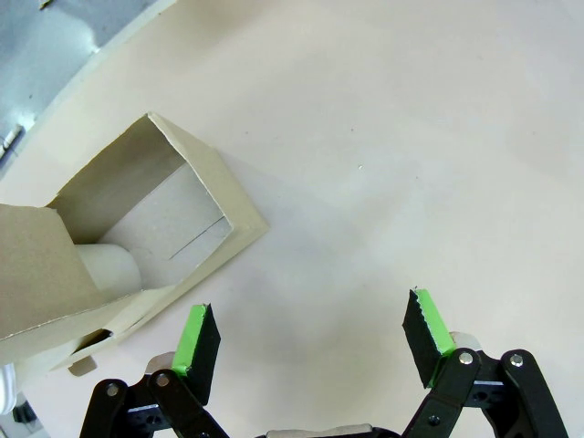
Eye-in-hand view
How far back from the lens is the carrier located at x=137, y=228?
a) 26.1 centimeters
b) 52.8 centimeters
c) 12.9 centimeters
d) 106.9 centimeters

a) 26.1 centimeters

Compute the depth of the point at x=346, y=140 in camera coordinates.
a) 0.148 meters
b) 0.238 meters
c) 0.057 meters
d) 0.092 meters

b) 0.238 meters

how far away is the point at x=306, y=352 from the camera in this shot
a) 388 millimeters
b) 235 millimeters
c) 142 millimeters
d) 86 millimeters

b) 235 millimeters

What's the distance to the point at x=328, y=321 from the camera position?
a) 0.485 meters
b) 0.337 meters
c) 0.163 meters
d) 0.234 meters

d) 0.234 meters

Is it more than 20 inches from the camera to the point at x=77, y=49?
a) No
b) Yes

b) Yes

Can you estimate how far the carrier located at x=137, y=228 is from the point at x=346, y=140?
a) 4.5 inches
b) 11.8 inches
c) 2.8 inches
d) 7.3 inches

d) 7.3 inches

